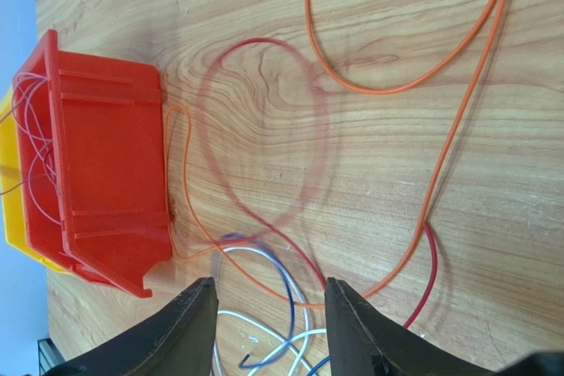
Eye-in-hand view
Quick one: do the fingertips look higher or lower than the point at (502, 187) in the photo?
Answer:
lower
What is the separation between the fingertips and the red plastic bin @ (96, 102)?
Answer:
0.212 m
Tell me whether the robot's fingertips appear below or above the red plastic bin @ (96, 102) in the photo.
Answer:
below
